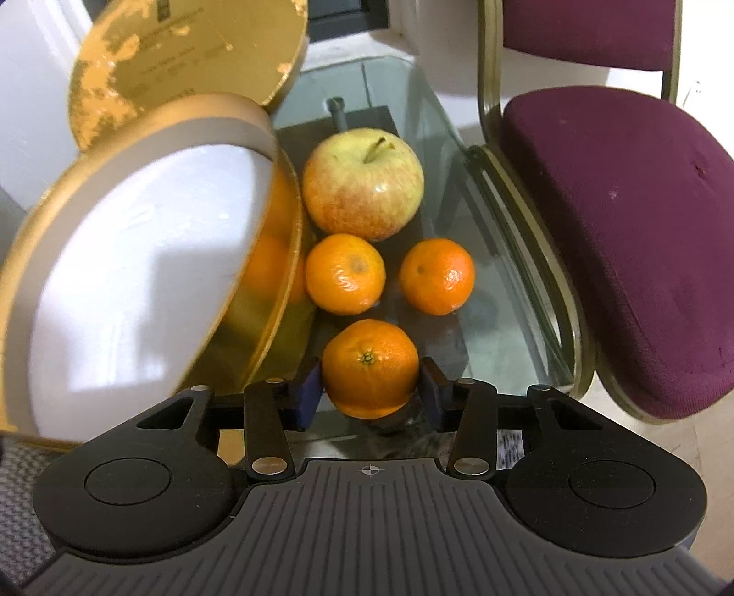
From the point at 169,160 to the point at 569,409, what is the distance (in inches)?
16.03

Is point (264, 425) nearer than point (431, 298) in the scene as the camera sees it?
Yes

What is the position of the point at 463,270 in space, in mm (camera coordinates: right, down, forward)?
(49, -12, 185)

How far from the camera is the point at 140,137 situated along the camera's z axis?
28.6 cm

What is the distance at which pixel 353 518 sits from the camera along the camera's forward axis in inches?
1.79

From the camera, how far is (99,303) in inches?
9.35

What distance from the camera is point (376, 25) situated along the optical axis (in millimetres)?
447

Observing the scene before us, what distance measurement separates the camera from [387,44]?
44.3 centimetres

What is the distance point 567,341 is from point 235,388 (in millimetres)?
231

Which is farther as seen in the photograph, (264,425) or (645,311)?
(645,311)

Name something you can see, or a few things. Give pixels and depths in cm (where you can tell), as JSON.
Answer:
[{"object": "glass table", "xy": [477, 293]}, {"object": "maroon chair", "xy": [619, 239], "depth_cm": 21.8}, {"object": "white foam disc", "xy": [137, 274], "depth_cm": 24.4}, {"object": "yellow-red apple", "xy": [362, 184], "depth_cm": 19.0}, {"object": "round gold box", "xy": [275, 293], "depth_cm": 16.5}]

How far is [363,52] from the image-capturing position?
441mm

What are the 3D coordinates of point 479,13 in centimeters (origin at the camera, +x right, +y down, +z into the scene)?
(12.0, -32.0, 28.2)

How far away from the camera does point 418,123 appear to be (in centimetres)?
36.0

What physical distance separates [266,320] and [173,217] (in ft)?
0.614

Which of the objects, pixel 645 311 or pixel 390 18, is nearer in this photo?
pixel 645 311

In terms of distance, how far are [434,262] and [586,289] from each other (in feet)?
0.453

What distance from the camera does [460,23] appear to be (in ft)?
1.149
